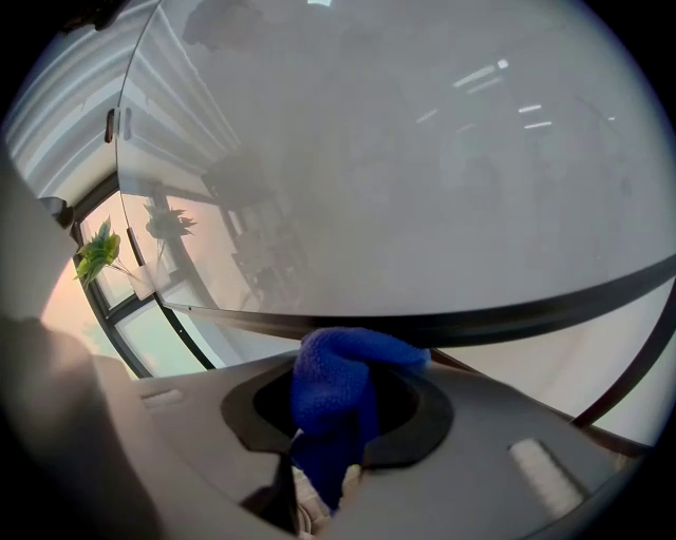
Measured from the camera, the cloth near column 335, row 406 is 63 mm away.
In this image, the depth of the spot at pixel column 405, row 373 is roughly 68 mm.
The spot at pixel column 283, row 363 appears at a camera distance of 78 mm.
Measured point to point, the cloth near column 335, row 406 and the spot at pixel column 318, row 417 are 10 mm apart.
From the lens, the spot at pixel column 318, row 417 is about 61 mm away.
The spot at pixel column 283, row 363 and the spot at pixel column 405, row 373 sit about 64 mm from each other.
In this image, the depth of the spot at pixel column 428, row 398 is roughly 48 mm.
